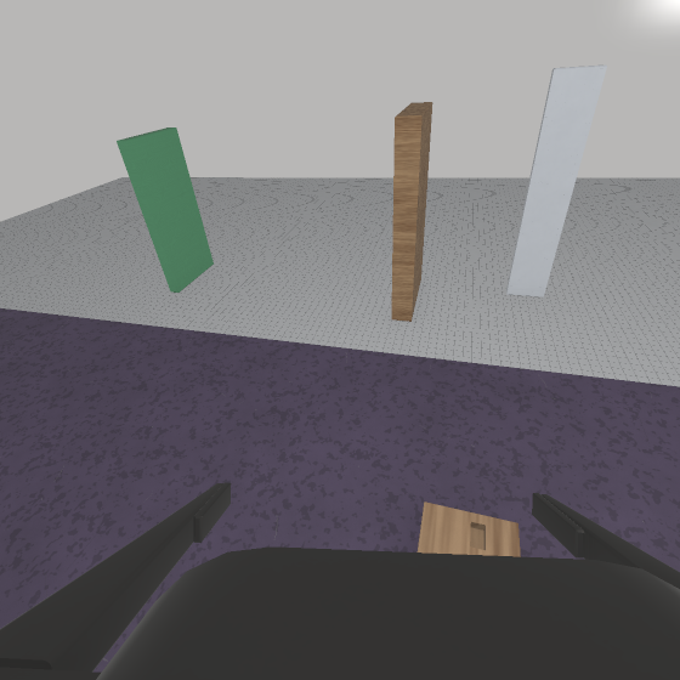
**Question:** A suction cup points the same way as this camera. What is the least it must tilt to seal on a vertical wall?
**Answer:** 36°

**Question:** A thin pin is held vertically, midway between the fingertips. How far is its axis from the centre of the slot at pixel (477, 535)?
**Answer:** 9.6 cm

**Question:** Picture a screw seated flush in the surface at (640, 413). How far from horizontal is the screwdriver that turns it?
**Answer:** 90°

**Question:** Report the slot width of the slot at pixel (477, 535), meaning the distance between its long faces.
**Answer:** 1.0 cm

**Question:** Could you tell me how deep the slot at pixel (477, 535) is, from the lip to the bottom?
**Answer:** 0.7 cm

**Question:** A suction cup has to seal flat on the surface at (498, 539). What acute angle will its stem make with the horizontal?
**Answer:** 90°

